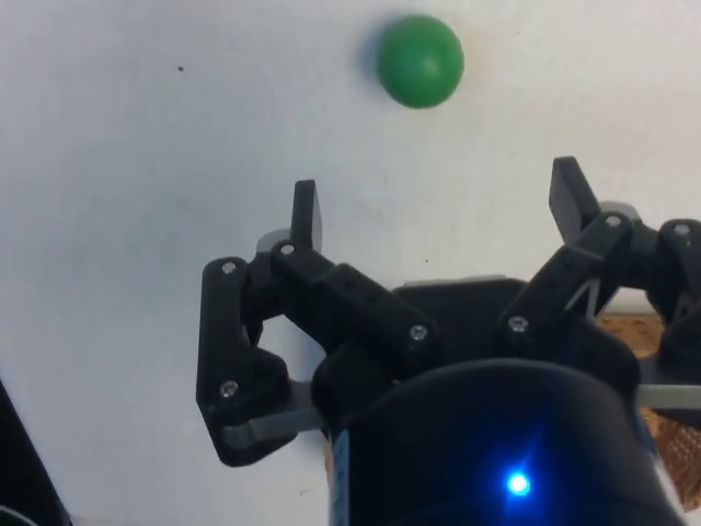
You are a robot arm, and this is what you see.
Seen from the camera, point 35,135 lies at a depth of 377 millimeters.
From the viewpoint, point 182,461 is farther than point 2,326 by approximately 110 millimeters.
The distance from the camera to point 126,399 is 525 millimeters.
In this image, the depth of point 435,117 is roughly 373 millimeters.
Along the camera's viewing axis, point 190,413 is 539 millimeters out.
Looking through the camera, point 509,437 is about 105 millimeters away.
